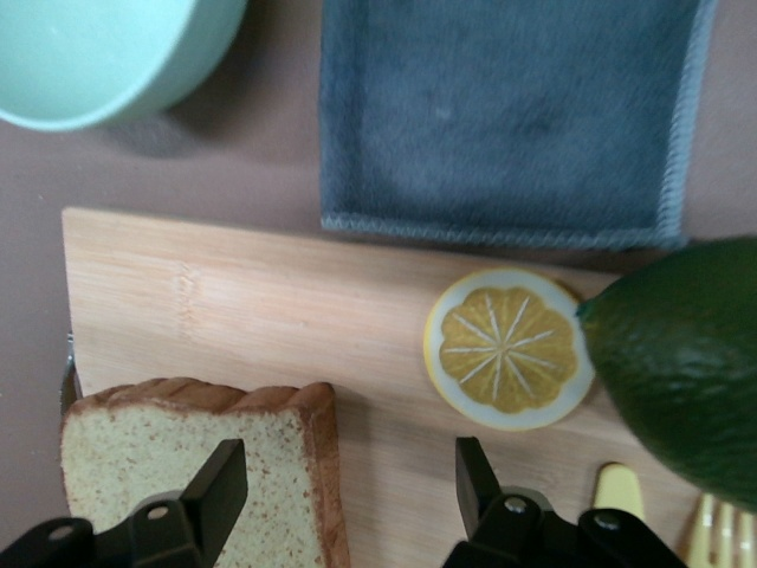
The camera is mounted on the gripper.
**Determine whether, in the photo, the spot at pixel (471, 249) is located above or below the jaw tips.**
Above.

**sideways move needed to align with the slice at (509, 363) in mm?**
55 mm right.

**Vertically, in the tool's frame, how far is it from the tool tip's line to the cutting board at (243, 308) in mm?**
47 mm up.

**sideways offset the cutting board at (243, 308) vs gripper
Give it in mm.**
47 mm left.

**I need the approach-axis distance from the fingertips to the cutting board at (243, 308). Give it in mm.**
34 mm.

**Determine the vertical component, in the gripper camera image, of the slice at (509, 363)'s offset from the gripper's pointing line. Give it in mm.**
33 mm up.

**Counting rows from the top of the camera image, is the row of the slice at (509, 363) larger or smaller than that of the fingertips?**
Smaller.

